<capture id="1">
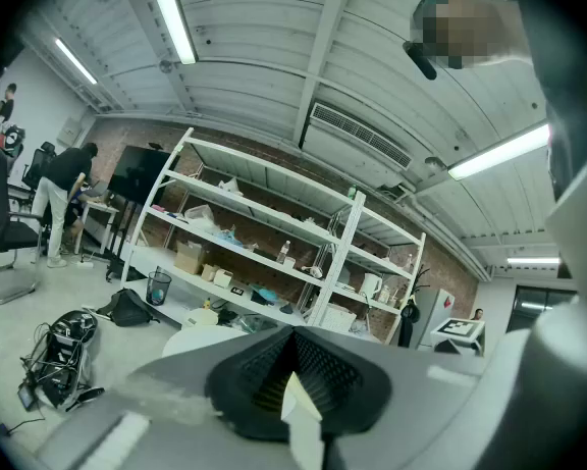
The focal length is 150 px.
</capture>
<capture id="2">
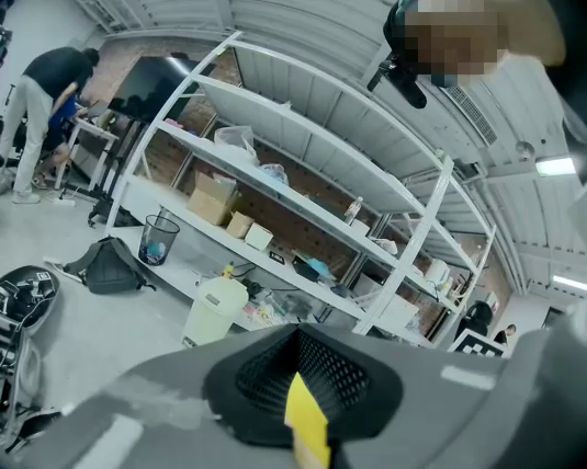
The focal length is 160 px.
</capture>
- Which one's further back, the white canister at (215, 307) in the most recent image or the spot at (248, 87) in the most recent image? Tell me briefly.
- The spot at (248, 87) in the most recent image, by depth.
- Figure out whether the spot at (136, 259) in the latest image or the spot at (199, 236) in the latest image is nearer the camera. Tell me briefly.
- Going with the spot at (136, 259) in the latest image.
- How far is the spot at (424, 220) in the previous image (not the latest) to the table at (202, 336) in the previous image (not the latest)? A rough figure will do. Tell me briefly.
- Close to 10 feet.
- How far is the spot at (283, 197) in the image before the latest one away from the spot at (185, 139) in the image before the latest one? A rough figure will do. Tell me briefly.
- I'd say 4 feet.
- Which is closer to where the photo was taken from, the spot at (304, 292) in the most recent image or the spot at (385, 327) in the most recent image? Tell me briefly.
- The spot at (385, 327) in the most recent image is in front.
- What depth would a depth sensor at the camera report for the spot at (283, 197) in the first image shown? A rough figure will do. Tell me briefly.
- Its depth is about 6 feet.
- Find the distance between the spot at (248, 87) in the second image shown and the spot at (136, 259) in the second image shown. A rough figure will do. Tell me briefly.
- It's about 6 feet.
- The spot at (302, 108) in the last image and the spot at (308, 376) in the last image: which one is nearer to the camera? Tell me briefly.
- It's the spot at (308, 376) in the last image.
